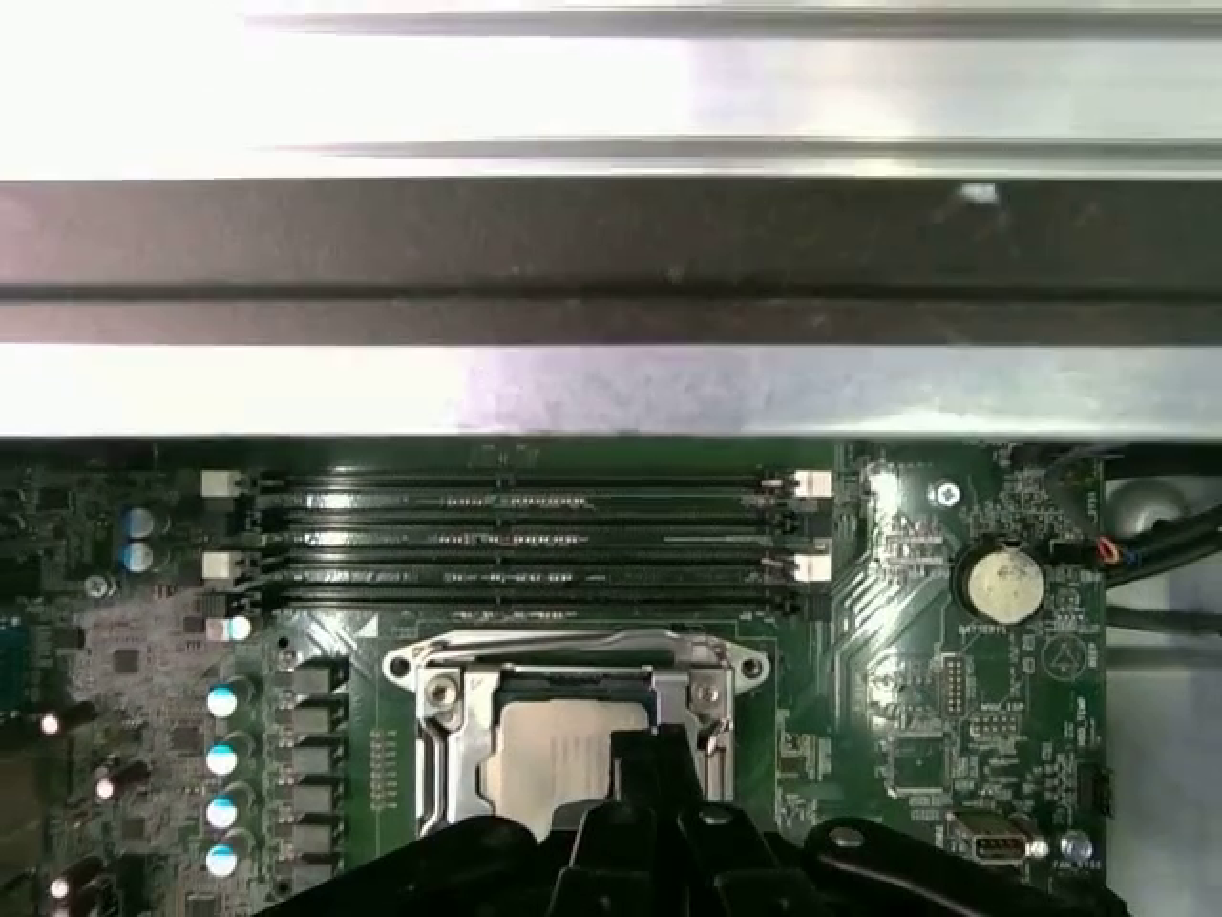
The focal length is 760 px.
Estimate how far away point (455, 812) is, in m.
0.196
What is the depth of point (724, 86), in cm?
22.6
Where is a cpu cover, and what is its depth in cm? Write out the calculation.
Position in the image: (575, 673)
Endpoints: (576, 631), (576, 801)
Span in the image = 801 - 631 = 170 px
True span ~ 4.3 cm
Depth = focal length * true span / span in the image = 760 * 4.3 / 170 = 19.2 cm
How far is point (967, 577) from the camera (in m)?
0.198
